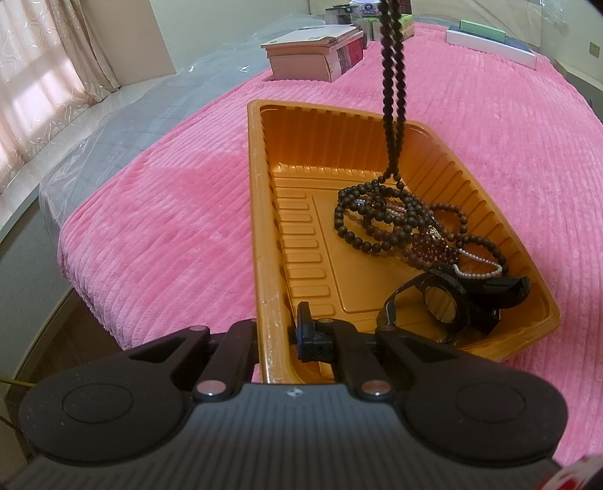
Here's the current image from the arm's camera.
Question: Where along the depth axis is the spot at 327,74, counting from the camera, in cm? Number only.
Answer: 51.0

Question: Where along the depth axis is the black watch seen at 444,302, counting from the camera, in cm? Number only.
Answer: 17.2

Question: Where along the depth axis is the flat white book seen at 490,43, counting from the camera, in cm? Number only.
Answer: 59.8

Question: Where along the depth axis is the orange plastic tray seen at 259,211, counting from the camera, in cm? Number only.
Answer: 14.5

Question: Where along the depth axis is the spot at 290,40, counting from the camera, in cm? Number only.
Answer: 49.0

Question: Where along the depth axis is the spot at 239,378, counting from the camera, in cm? Number only.
Answer: 6.2

